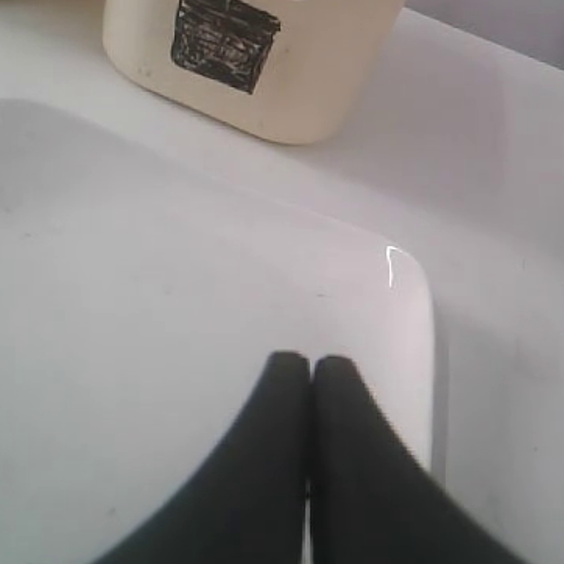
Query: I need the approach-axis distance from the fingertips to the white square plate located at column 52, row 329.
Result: approx. 17.6 cm
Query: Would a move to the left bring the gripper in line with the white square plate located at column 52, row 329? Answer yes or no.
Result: yes
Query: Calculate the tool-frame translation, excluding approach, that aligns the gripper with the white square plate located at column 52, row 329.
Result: 10.4 cm to the left / 8.6 cm down
